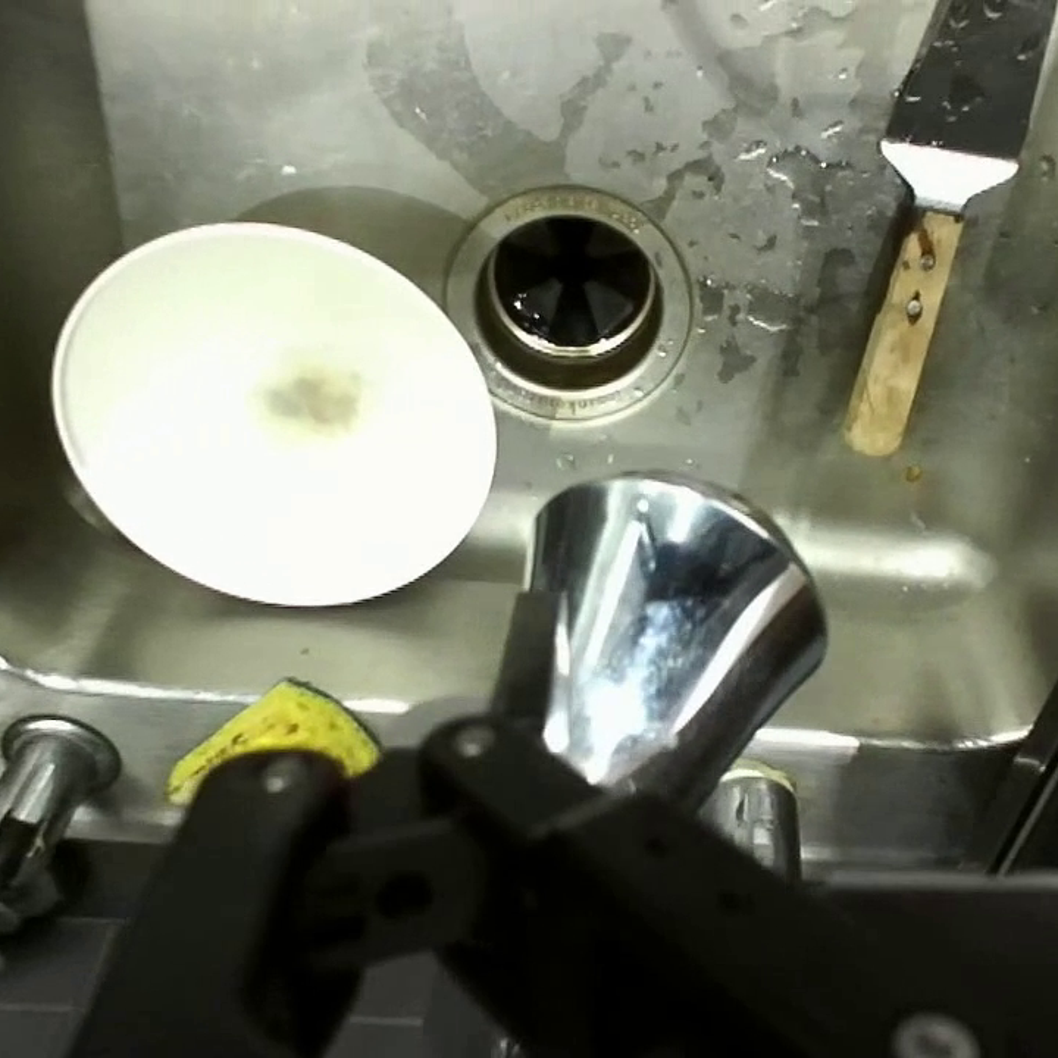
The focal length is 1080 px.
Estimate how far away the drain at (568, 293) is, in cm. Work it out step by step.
Physical span ≈ 11.4 cm
Edges: (516, 197), (630, 406)
Span in pixels = √((630 − 516)² + (406 − 197)²) = 238 px
Depth = focal length × physical span / span in pixels = 1080 × 11.4 / 238 = 51.7 cm
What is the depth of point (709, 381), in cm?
52.7
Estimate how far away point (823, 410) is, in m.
0.533
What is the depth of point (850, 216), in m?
0.479
